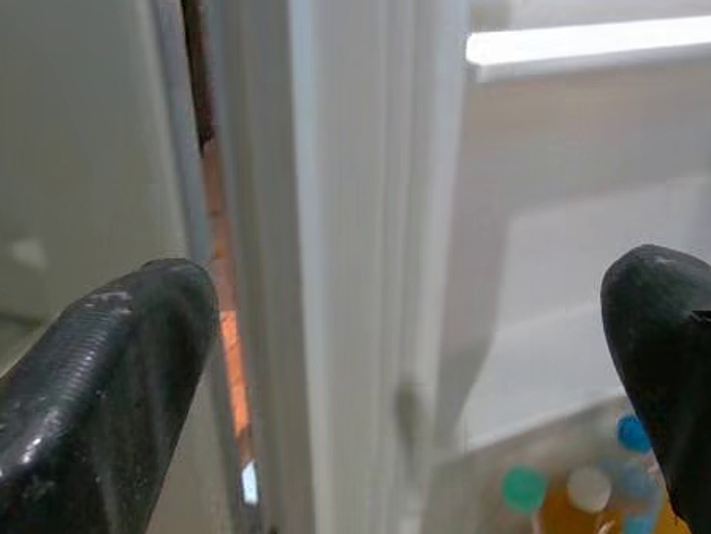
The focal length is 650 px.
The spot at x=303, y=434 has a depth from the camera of 14 inches.
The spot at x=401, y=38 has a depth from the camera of 8 inches.
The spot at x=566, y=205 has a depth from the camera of 14 inches.
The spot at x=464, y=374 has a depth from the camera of 14 inches.
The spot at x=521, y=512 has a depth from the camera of 17 inches.
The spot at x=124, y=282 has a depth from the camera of 3 inches.
